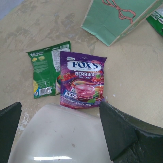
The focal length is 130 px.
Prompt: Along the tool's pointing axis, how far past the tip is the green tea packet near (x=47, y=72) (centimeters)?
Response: 20.0

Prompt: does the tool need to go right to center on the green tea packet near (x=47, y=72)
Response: Nope

